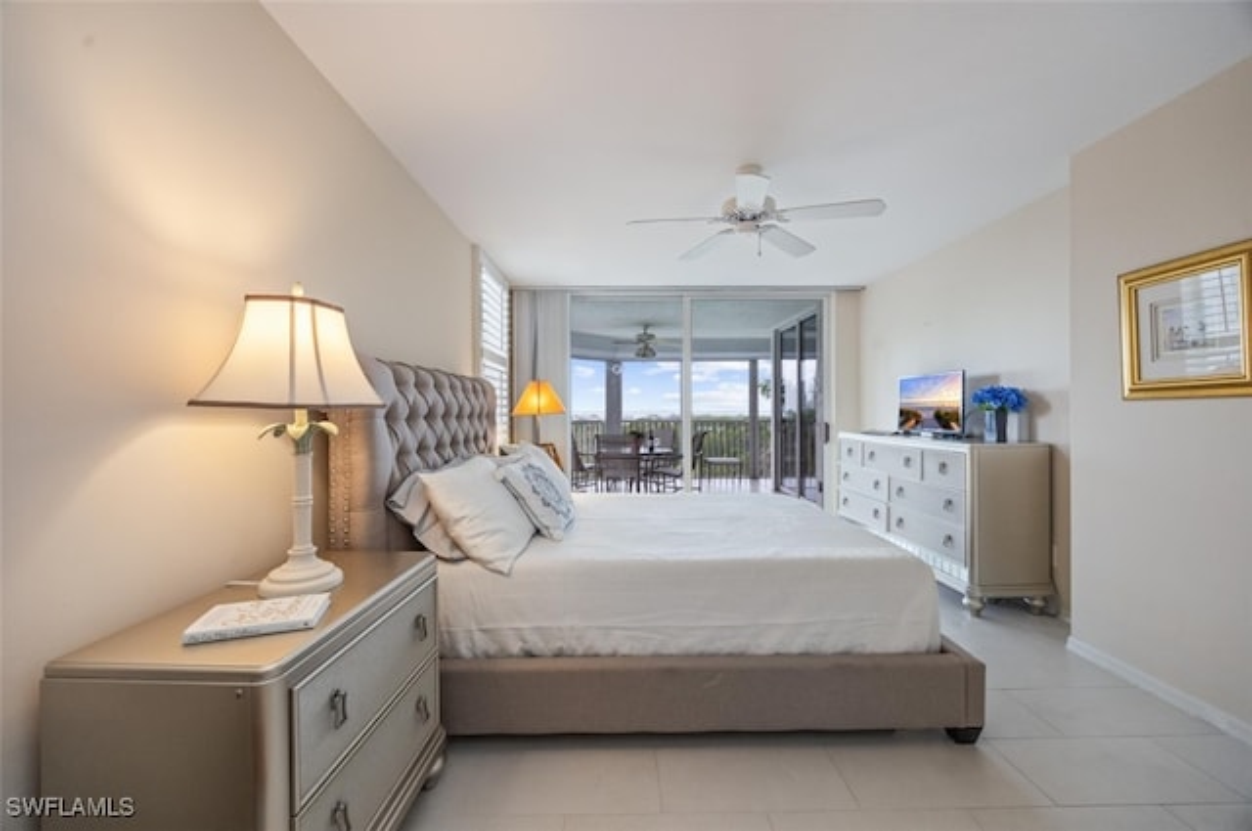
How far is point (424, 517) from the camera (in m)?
1.98
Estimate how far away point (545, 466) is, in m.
2.86
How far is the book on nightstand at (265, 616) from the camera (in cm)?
110.9
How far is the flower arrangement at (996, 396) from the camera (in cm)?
318.6
